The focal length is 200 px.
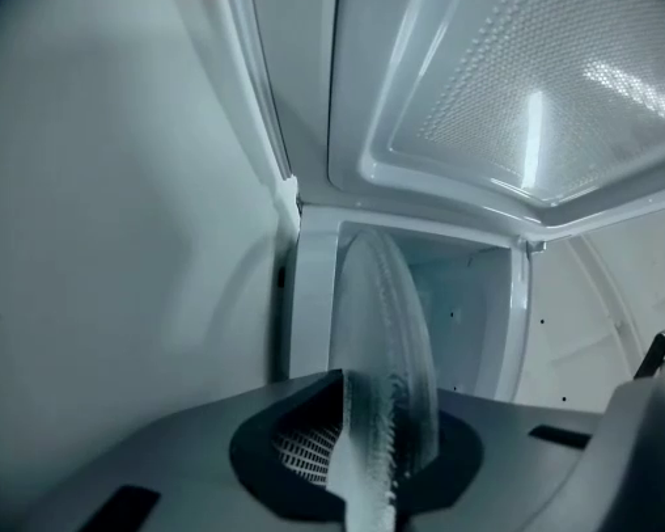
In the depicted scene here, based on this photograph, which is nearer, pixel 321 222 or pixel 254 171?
pixel 254 171

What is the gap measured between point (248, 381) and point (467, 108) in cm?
17.8

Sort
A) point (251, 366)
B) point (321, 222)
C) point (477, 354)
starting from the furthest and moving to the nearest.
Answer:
point (477, 354) > point (321, 222) > point (251, 366)

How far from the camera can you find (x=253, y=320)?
119 millimetres

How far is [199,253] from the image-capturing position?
0.07 meters

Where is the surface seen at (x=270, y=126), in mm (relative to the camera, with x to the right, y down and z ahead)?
(-25, -54, 67)

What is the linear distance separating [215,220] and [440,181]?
116mm

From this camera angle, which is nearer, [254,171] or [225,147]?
[225,147]

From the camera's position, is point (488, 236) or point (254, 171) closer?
point (254, 171)

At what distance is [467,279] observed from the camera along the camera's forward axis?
0.733 ft

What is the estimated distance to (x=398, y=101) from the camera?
60 mm

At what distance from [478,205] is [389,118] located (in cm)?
8.1

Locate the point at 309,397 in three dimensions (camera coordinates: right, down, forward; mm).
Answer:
(-11, 55, 74)

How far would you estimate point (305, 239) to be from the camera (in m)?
0.14

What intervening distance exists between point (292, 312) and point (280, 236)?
2.53 inches

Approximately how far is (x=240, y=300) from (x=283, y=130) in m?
0.08

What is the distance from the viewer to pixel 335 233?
0.477ft

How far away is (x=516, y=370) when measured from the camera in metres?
0.14

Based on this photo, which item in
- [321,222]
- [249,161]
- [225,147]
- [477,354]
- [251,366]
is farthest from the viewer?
[477,354]

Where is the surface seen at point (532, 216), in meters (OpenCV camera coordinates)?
(0.148, -0.039, 0.105)

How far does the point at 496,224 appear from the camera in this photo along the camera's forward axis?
126 mm

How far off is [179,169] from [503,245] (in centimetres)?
23.6

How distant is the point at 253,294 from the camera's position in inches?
4.66
